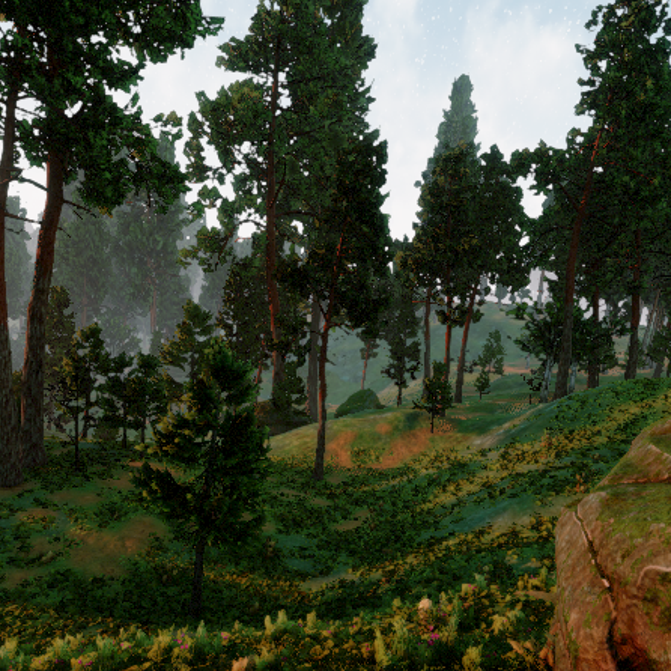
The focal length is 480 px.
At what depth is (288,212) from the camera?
198 ft

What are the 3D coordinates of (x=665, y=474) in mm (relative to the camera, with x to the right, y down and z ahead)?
(2730, 1163, 3917)

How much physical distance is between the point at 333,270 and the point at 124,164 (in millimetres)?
15366

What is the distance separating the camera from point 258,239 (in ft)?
182

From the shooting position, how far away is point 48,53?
24.9 metres

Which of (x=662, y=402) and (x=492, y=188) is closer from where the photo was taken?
(x=662, y=402)

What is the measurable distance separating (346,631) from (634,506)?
198 inches

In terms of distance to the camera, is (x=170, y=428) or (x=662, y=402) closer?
(x=170, y=428)

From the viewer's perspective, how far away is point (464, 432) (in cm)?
4084

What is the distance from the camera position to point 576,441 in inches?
1080

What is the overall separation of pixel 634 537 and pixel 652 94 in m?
48.7

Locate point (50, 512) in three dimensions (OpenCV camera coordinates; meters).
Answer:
(-11.97, 7.46, 19.47)

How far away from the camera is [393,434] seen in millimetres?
40858

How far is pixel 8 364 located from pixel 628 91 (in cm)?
4960

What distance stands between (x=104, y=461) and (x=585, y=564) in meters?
28.1

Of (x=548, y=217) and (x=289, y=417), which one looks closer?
(x=548, y=217)

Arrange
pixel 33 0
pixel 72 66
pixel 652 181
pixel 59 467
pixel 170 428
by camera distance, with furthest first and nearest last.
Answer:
1. pixel 652 181
2. pixel 59 467
3. pixel 72 66
4. pixel 33 0
5. pixel 170 428

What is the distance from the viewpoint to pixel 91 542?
58.7 ft

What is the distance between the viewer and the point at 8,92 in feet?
70.4

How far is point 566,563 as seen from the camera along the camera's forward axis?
139 inches

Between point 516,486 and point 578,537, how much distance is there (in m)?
19.9

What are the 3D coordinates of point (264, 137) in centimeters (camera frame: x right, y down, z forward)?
(-799, -2173, 5585)

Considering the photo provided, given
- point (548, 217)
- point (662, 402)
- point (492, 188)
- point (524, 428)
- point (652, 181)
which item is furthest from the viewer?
point (492, 188)
